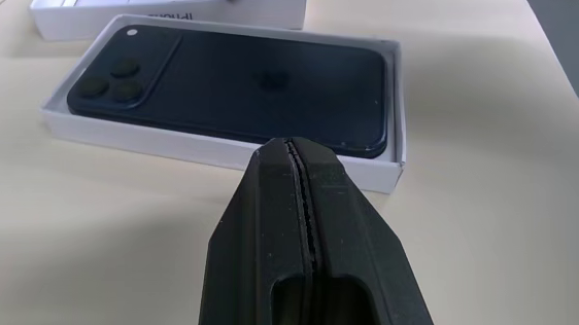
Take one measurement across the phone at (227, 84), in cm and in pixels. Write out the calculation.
True size ≈ 14.7 cm
Edge pixels: (87, 66), (387, 106)
Apparent size = √((387 − 87)² + (106 − 66)²) = 303 px
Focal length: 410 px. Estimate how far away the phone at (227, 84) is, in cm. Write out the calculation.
Depth = focal length × true size / apparent size = 410 × 14.7 / 303 = 19.9 cm
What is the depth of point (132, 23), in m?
0.235
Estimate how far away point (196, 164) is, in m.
0.190
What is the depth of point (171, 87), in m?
0.192
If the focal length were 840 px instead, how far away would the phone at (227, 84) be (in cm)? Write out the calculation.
Depth = focal length × true size / apparent size = 840 × 14.7 / 303 = 40.8 cm
